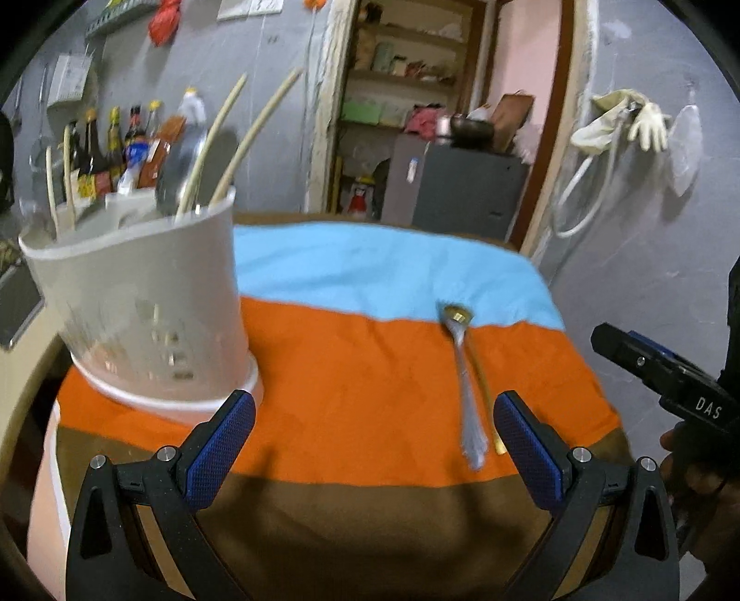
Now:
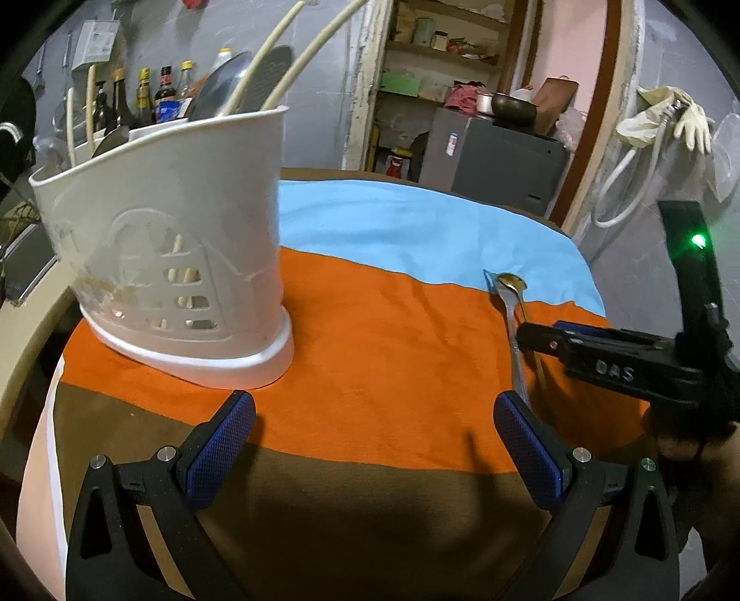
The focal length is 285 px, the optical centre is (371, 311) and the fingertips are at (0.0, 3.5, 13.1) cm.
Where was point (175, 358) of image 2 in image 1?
[161, 402]
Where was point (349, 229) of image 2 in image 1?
[305, 276]
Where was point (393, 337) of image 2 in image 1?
[350, 374]
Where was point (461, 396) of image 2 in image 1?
[414, 422]
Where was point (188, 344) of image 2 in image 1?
[172, 391]
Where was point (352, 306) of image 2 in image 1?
[311, 347]
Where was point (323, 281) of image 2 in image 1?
[284, 327]
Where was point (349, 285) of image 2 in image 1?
[307, 328]
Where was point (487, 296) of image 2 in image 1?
[437, 327]
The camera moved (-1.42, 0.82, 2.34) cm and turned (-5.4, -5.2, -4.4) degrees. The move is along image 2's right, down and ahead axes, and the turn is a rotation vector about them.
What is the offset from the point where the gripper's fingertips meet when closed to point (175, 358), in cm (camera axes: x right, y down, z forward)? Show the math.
Same point in image 1: (161, 402)
Lens distortion: too large to triangulate
Estimated depth ≈ 12.1 cm
Right of the camera ≈ -10.2 cm
Down from the camera ≈ 2.4 cm
Offset = (right, down, depth) - fingertips = (-10.2, 2.4, 12.1) - (0.0, 3.5, 13.1) = (-10.2, -1.1, -1.0) cm
Would the fingertips close on that exact spot? no
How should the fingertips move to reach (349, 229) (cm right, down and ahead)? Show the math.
Same point in image 1: (305, 276)
Lens distortion: small
Corrected for the turn = (305, 276) rotated by (5.4, 5.2, 4.4) degrees = (335, 245)
Parallax in y = 245 - 229 = 16 px
Pixels from centre = 245 - 311 = -66 px
Depth = (focal length × move down - pixels from centre × move ahead) / parallax = (285 × 0.82 - (-66) × 2.34) / 16 = (233.7 - (-154.44)) / 16 = 388.14 / 16 = 24.3 cm
Right of the camera ≈ -2.0 cm
Down from the camera ≈ -7.2 cm
Offset = (right, down, depth) - fingertips = (-2.0, -7.2, 24.3) - (0.0, 3.5, 13.1) = (-2.0, -10.7, 11.2) cm
Would the fingertips close on that exact spot? no
